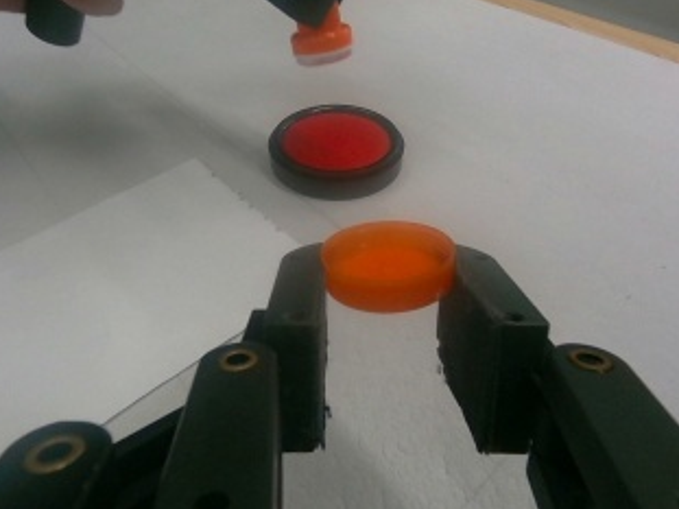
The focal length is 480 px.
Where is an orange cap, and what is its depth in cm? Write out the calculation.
Pixel: (322, 44)
Endpoints: (293, 53), (348, 26)
Apparent span = √((348 − 293)² + (53 − 26)²) = 61 px
True span ≈ 2.5 cm
Depth = focal length × true span / apparent span = 480 × 2.5 / 61 = 19.7 cm
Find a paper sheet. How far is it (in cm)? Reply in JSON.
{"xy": [29, 341], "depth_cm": 17.1}
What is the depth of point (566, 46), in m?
0.353
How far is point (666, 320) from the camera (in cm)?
18.0
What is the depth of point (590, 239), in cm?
21.0
